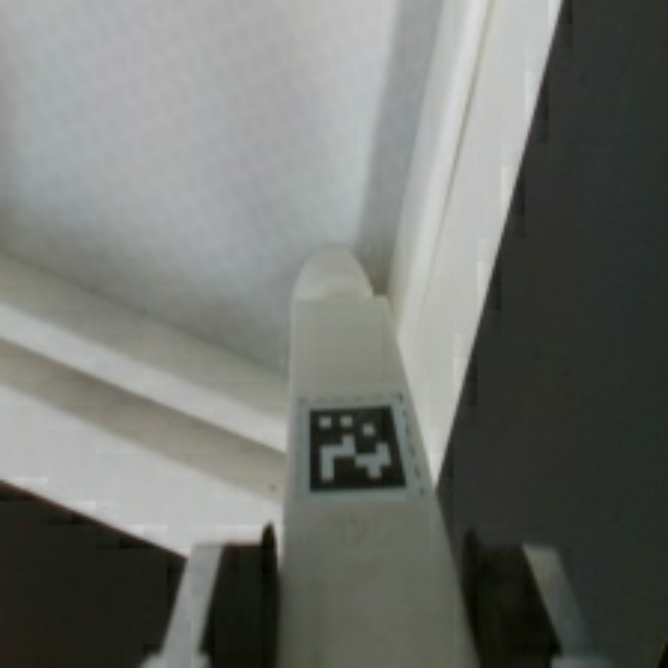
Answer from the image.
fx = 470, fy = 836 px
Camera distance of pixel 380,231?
approximately 184 mm
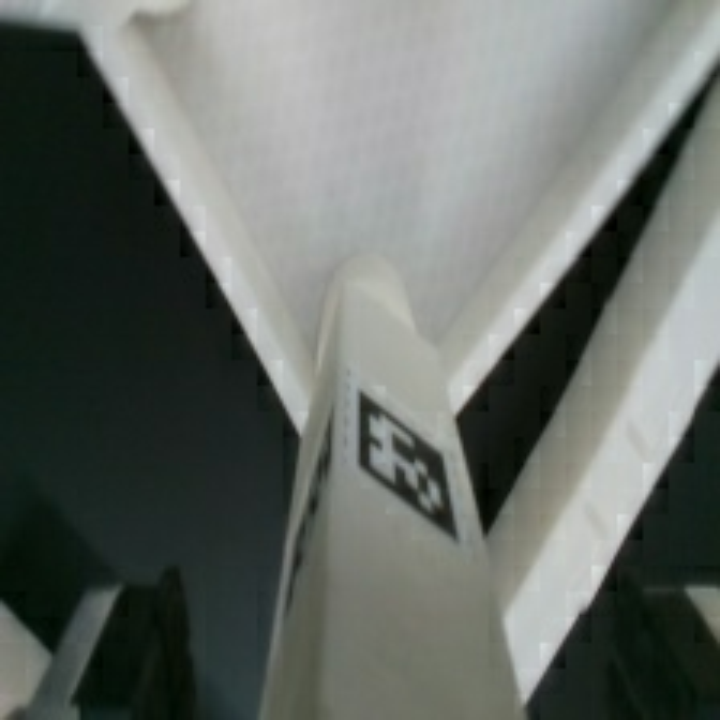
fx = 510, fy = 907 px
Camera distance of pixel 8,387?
approximately 194 mm
